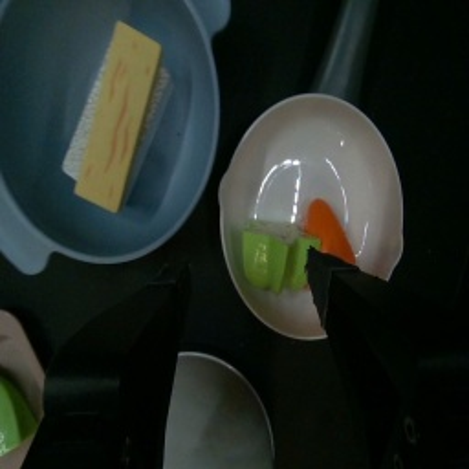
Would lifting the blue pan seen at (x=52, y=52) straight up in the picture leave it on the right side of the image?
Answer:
no
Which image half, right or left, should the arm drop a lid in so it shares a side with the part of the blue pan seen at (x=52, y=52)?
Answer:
left
